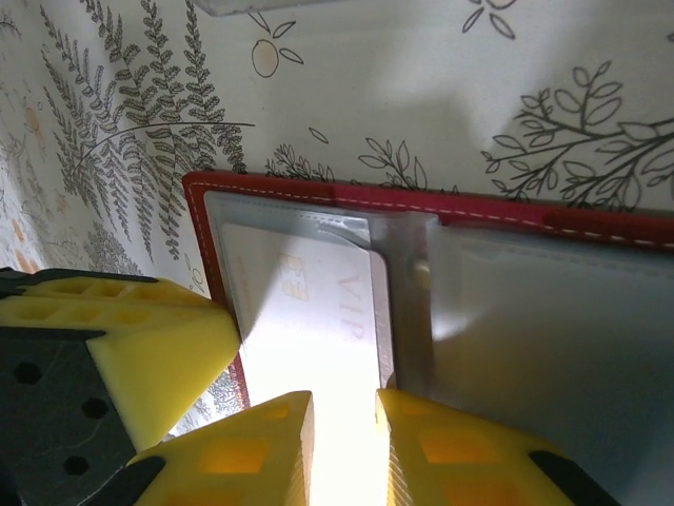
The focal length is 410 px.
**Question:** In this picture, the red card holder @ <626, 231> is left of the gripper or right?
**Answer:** right

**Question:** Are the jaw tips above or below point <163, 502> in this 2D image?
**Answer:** above

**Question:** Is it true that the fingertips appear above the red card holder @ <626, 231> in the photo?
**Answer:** no

